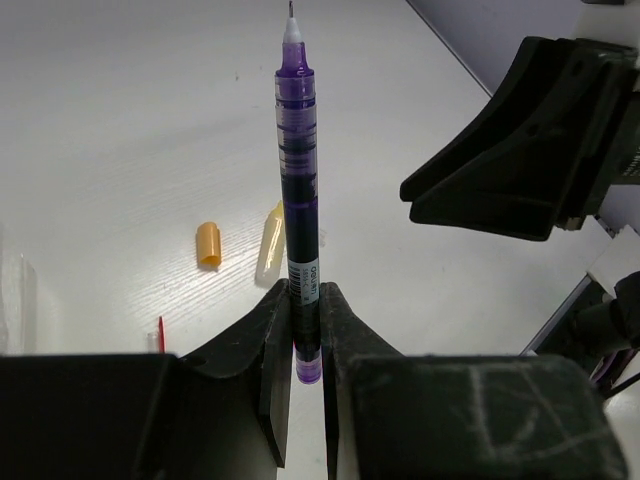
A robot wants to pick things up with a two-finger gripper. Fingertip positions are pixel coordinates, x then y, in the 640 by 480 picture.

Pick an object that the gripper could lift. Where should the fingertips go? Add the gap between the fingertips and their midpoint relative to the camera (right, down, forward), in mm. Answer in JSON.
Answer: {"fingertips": [[186, 246], [229, 246]], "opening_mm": 43, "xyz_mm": [-117, 1, 398]}

